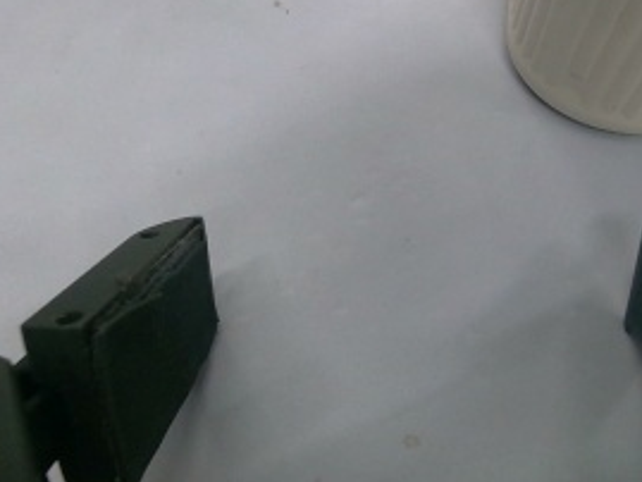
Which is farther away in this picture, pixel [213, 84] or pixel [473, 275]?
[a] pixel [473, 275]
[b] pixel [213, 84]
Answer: b
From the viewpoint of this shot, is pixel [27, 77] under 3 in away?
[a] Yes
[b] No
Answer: b
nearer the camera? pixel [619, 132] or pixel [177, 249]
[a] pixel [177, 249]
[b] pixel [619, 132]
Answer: a
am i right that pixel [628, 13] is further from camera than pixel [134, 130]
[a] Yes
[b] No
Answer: b
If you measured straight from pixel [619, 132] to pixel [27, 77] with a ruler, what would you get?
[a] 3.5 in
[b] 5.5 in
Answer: b
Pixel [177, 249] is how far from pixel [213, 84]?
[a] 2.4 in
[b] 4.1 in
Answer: a
